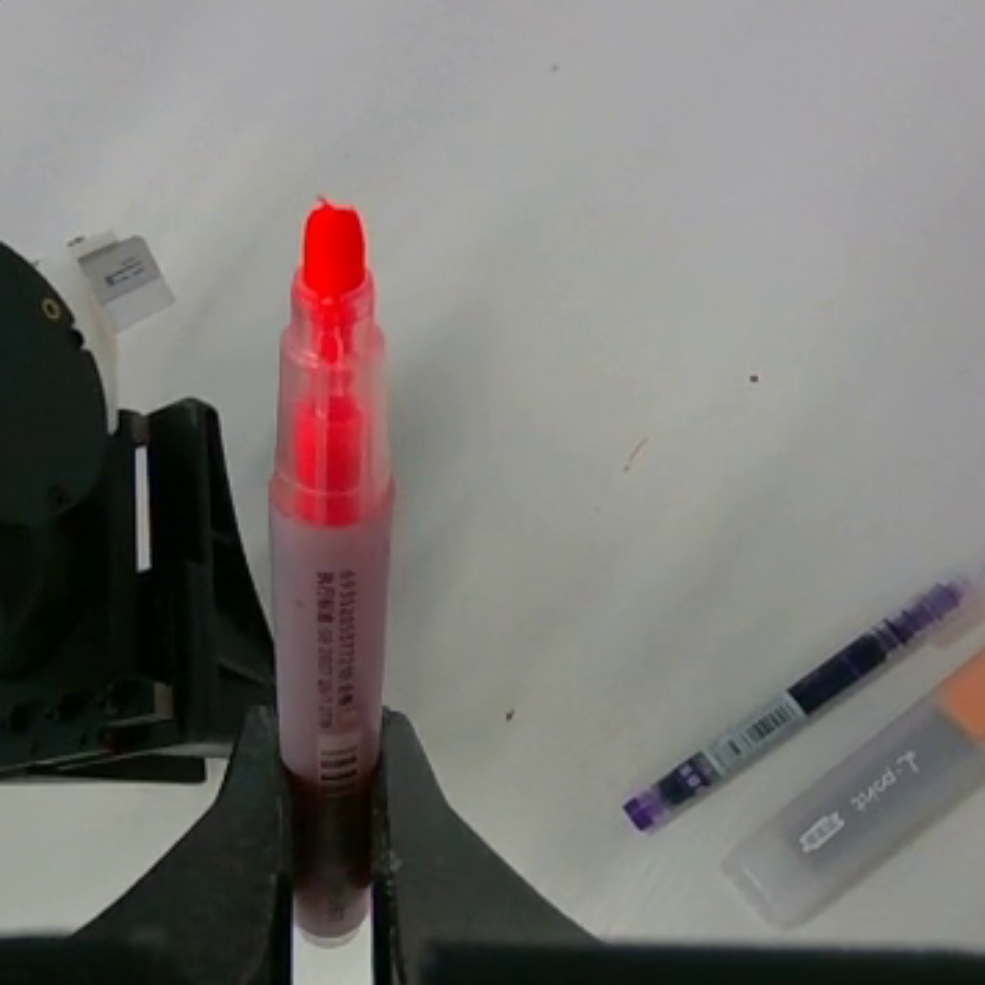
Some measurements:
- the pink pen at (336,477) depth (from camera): 8.7 centimeters
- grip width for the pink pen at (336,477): 1.0 centimeters
